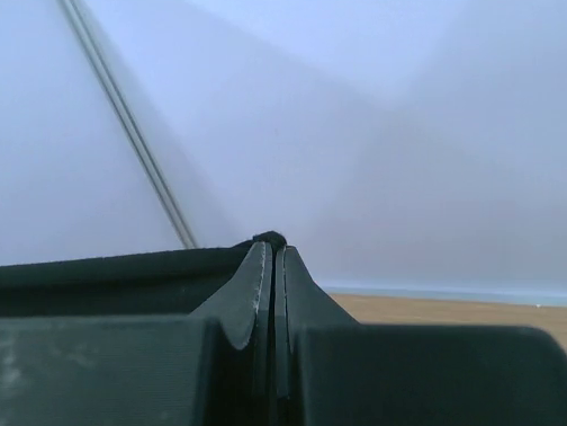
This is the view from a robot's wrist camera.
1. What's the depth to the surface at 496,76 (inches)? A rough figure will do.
About 24 in
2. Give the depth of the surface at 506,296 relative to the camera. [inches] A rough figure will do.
About 32 in
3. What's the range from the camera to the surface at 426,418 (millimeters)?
About 30 mm
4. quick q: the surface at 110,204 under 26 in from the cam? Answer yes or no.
No
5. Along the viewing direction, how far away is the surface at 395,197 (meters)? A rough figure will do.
About 0.81 m
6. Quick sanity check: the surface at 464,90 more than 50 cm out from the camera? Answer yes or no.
Yes
